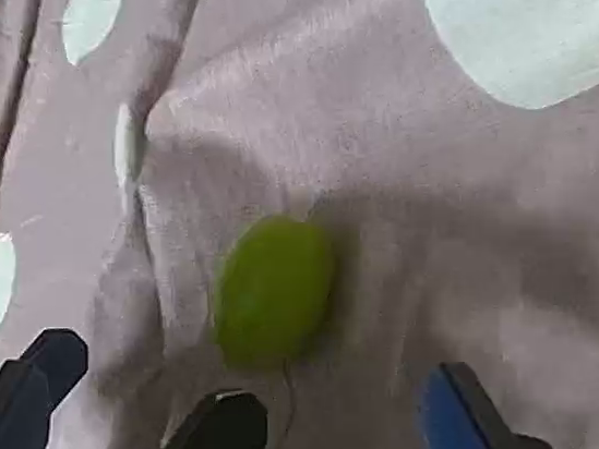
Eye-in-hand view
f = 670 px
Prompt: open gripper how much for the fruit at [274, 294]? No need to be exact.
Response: 4 centimeters

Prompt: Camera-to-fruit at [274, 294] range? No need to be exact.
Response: 20 centimeters

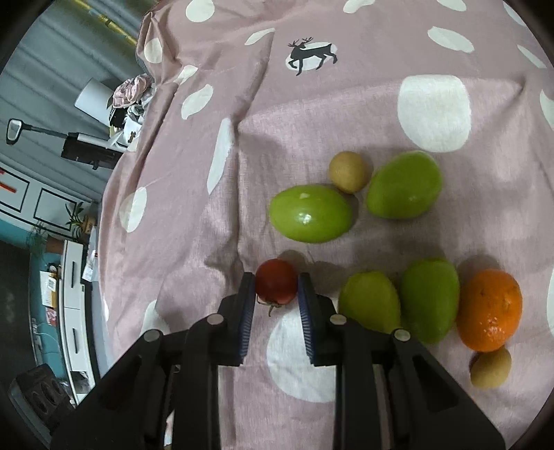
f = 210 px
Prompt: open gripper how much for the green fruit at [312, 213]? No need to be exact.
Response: 3 centimeters

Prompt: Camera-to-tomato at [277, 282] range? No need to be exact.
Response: 12 centimeters

